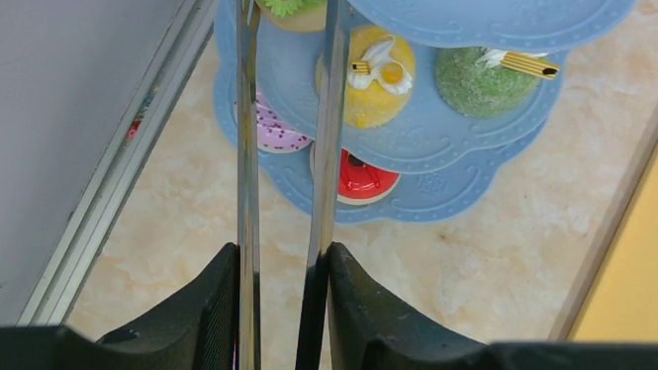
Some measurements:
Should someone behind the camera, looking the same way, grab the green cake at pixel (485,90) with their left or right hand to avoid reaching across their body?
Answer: right
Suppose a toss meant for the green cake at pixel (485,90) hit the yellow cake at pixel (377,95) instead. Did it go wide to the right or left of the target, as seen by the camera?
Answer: left
